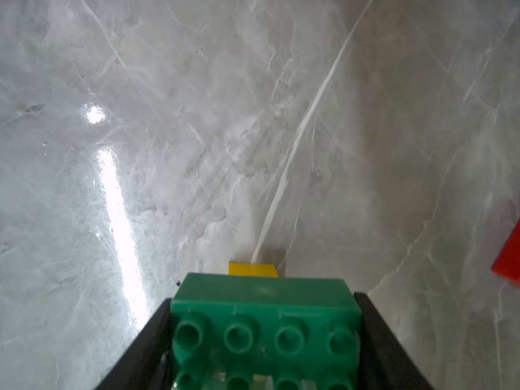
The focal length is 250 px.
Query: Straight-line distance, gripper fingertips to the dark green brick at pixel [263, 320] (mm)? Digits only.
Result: 28
